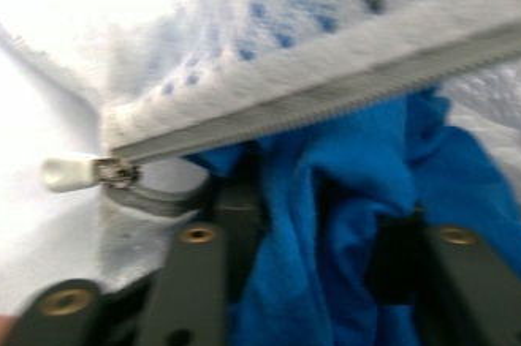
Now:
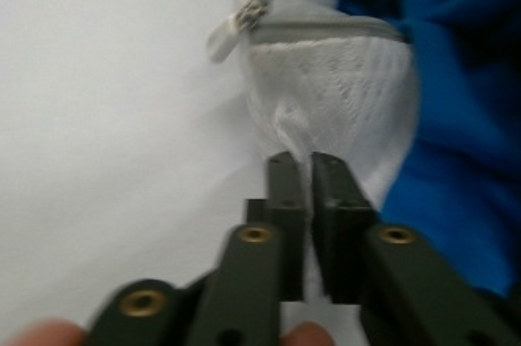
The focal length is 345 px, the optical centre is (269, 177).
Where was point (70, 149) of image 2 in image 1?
out of view
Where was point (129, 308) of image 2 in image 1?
on the gripper
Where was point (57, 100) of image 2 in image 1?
out of view
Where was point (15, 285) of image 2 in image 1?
out of view
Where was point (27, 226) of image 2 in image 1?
out of view
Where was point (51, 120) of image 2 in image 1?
out of view
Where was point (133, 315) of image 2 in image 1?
on the gripper
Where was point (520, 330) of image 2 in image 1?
on the gripper
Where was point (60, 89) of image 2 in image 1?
out of view
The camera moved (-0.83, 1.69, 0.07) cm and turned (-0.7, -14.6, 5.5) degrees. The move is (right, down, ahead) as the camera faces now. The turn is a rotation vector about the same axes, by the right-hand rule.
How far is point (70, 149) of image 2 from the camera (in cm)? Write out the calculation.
In image 1: out of view, so can't triangulate
Estimated depth ≈ 11.9 cm
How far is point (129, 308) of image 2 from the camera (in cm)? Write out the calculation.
In image 1: it moves with the camera, so can't triangulate
Estimated depth ≈ 5.8 cm
